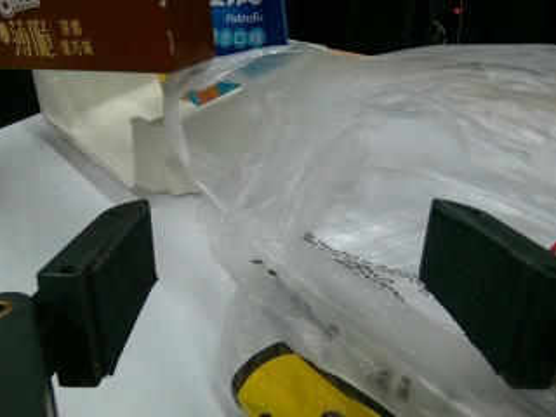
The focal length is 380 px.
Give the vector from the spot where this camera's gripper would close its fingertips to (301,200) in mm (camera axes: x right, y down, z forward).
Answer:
(14, -12, 152)

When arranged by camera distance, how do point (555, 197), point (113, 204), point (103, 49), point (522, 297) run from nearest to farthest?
point (522, 297) → point (103, 49) → point (555, 197) → point (113, 204)

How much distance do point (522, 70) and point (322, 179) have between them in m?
0.14

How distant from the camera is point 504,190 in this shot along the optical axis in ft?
0.95

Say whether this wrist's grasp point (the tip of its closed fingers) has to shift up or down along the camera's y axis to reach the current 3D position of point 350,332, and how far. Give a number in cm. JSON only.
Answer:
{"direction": "down", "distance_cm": 4.7}

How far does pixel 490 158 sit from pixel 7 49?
0.34 meters

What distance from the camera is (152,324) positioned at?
23.3 cm

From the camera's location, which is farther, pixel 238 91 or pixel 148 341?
pixel 238 91

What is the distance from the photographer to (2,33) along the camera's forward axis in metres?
0.23

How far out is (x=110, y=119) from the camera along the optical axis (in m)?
0.47

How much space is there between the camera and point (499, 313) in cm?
8.0

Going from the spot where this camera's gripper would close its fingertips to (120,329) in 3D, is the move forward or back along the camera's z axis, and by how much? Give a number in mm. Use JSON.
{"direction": "back", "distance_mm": 34}

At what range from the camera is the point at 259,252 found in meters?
0.21

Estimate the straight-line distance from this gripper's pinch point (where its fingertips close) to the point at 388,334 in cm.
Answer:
7.8

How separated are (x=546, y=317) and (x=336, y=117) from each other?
22.7cm

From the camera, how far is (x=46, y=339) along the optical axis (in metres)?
0.06

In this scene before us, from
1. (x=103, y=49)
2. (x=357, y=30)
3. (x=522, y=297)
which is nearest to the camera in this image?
(x=522, y=297)

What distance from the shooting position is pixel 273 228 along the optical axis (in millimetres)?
234

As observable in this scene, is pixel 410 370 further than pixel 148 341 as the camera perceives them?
No

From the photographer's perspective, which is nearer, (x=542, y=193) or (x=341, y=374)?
(x=341, y=374)

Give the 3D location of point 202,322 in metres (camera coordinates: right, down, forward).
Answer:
(-0.047, 0.070, 0.231)

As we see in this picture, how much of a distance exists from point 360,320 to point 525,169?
186 mm

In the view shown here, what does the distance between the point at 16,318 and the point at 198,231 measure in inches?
9.40

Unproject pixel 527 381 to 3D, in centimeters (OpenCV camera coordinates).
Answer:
(5.0, 3.5, 7.8)

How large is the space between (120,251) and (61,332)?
0.02 m

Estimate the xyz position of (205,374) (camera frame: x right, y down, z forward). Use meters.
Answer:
(-0.040, 0.092, 0.206)

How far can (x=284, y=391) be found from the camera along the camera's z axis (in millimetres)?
167
